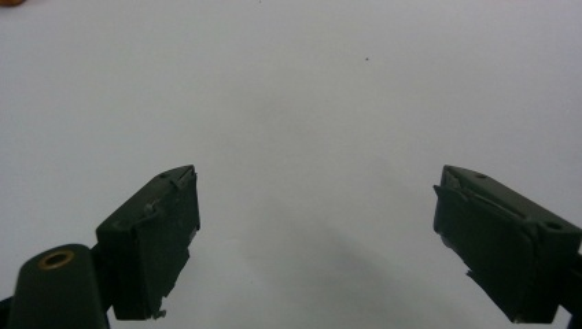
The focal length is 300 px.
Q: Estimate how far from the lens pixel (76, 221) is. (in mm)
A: 127mm
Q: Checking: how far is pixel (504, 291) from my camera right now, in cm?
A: 6.9cm
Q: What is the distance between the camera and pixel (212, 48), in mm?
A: 189mm
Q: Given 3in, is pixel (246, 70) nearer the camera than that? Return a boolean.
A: false
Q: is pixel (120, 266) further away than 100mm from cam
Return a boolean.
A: false
